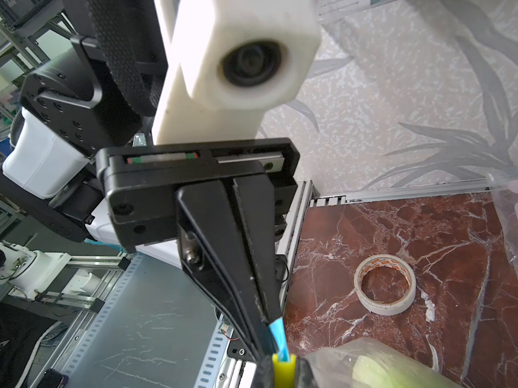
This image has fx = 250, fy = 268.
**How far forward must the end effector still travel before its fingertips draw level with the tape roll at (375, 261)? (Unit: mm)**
307 mm

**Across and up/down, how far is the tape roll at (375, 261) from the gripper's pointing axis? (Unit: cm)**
16.2 cm right; 16.2 cm down

